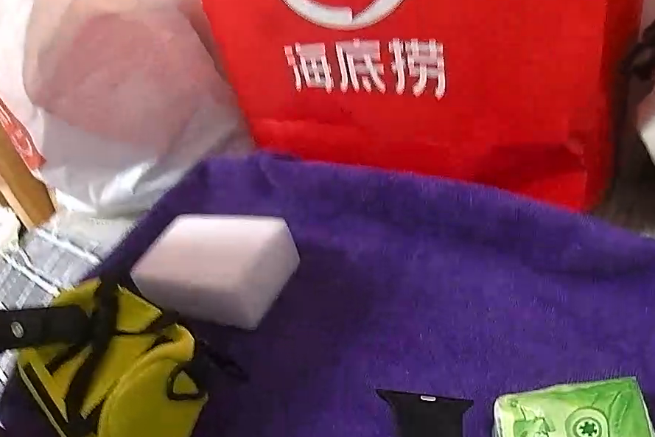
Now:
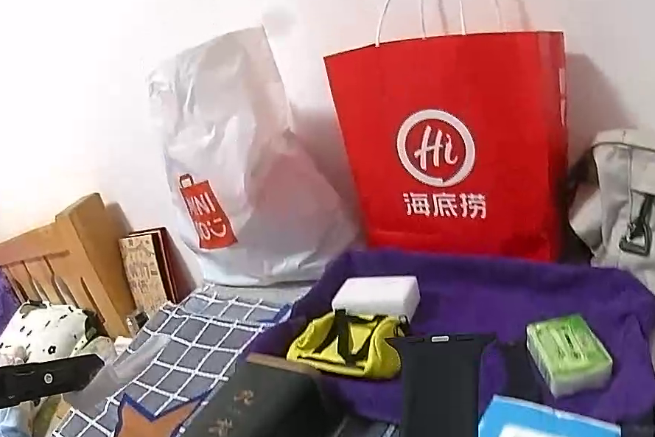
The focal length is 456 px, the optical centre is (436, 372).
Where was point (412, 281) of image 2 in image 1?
[278, 232]
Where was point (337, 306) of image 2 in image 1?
[136, 282]
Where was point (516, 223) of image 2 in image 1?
[514, 119]
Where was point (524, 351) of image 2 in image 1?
out of view
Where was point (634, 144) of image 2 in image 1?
out of view
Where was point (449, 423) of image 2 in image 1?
moved
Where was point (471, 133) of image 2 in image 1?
out of view
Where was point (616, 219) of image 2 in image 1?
out of view
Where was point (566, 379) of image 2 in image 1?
out of view
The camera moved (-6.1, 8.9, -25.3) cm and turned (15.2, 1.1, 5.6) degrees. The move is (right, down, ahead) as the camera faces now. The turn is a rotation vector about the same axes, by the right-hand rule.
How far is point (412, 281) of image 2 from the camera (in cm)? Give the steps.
In image 1: (278, 232)
Lens distortion: too large to triangulate
Depth ≈ 45.6 cm
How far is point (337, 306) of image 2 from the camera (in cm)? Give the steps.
In image 1: (136, 282)
Lens distortion: too large to triangulate
Depth ≈ 45.1 cm
